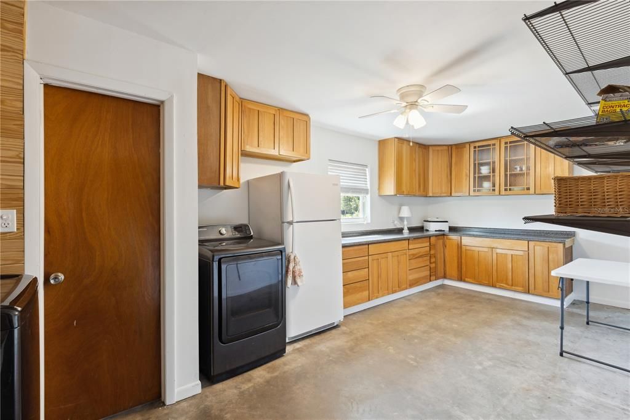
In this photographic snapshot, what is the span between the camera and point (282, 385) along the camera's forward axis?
2311mm

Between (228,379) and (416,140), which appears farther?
(416,140)

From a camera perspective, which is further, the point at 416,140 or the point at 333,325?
the point at 416,140

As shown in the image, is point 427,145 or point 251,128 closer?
point 251,128

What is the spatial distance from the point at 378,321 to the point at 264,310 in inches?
61.4

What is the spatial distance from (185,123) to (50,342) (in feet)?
5.18

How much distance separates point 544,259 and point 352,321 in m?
2.75

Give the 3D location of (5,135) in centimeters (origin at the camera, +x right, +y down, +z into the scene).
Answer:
(-164, -39, 160)

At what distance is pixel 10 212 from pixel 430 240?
15.9 ft

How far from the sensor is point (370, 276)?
397 cm

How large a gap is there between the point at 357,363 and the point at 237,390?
101cm

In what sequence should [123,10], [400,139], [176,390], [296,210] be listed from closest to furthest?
[123,10] < [176,390] < [296,210] < [400,139]

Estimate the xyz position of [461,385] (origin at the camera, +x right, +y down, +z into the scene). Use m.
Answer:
(1.10, 1.31, 2.28)

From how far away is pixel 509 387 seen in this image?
88.1 inches

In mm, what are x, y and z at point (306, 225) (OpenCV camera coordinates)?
(-90, 152, 3055)

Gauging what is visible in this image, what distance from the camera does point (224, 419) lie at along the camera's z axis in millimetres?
1938

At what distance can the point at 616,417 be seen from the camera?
190cm

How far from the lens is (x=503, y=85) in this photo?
2.71 meters

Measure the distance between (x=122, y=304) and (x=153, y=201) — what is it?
2.32 ft

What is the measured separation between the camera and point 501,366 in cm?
252

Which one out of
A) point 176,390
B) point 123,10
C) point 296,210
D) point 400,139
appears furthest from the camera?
point 400,139

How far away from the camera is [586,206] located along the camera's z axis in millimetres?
948

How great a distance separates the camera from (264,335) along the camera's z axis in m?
2.61
